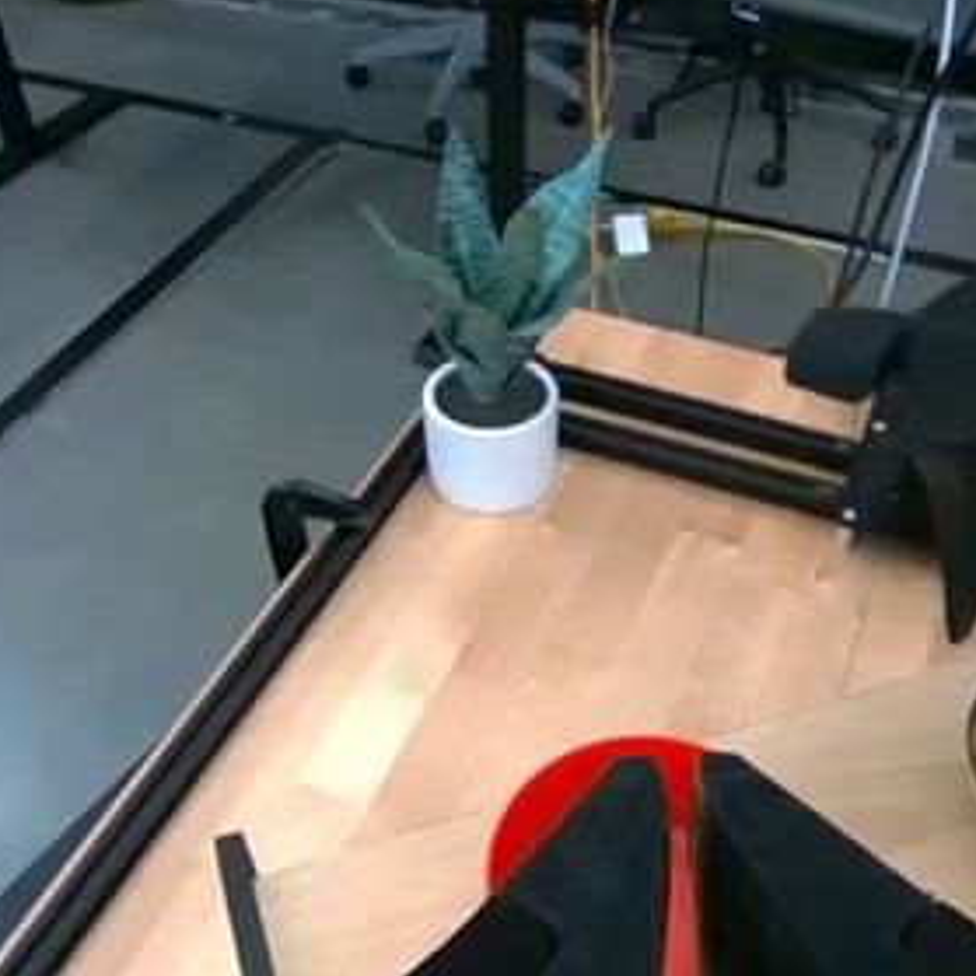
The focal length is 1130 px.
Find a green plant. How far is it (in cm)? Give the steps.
Pixel: (501, 285)
Opposite edges: (423, 297), (596, 197)
Size in pixels = sqrt((596 - 423)^2 + (297 - 197)^2) = 200 px
Real size: about 13.4 cm
Distance from the camera = focal length * real size / size in pixels = 1130 * 13.4 / 200 = 75.7 cm
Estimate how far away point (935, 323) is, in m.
0.337
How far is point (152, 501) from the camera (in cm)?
207.0
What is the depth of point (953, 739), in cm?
53.2
